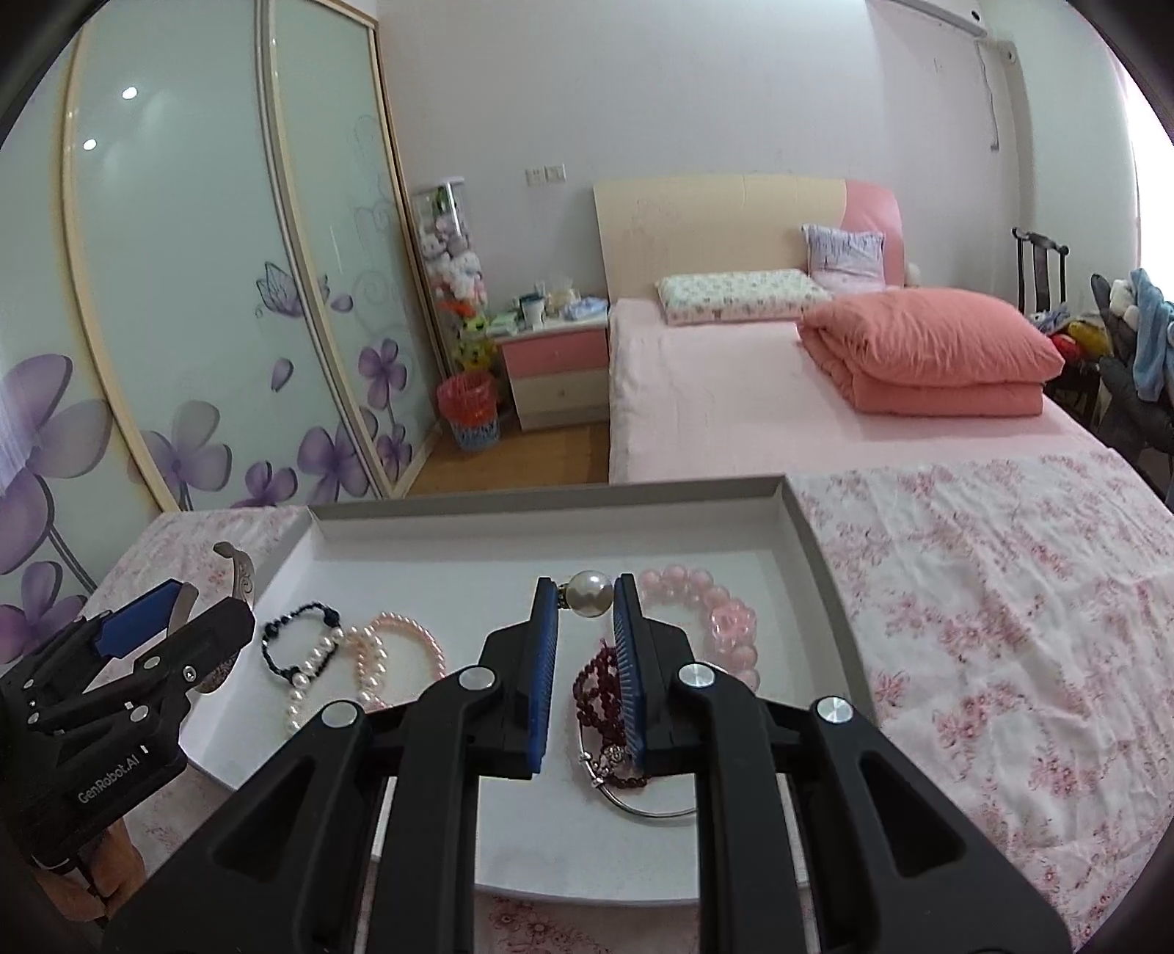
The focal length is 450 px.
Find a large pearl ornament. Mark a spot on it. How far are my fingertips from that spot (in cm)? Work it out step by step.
Where the fingertips would meet: at (590, 601), depth ≈ 12.9 cm
Large pearl ornament: at (591, 593), depth ≈ 12.7 cm
Forward = object depth - fingertip depth = 12.7 - 12.9 = -0.2 cm
Right of the fingertips ≈ 0.0 cm
Down from the fingertips ≈ -0.3 cm
Total distance = √(forward² + right² + down²) = √((-0.2)² + 0.0² + (-0.3)²) = 0.4 cm
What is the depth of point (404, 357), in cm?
182.5
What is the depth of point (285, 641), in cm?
22.1
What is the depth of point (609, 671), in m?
0.171
